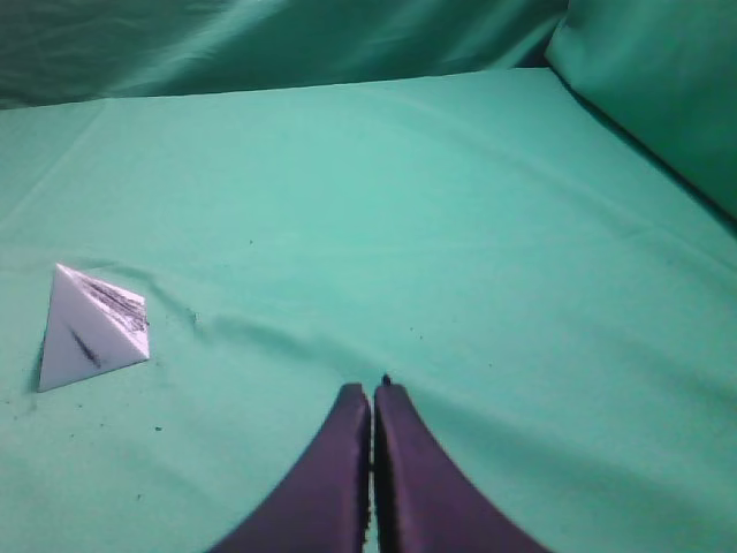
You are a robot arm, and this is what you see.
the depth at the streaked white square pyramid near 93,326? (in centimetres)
32.3 centimetres
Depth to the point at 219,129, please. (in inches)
23.6 inches
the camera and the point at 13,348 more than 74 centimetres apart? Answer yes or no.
no
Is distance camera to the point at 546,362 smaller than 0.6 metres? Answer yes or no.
yes
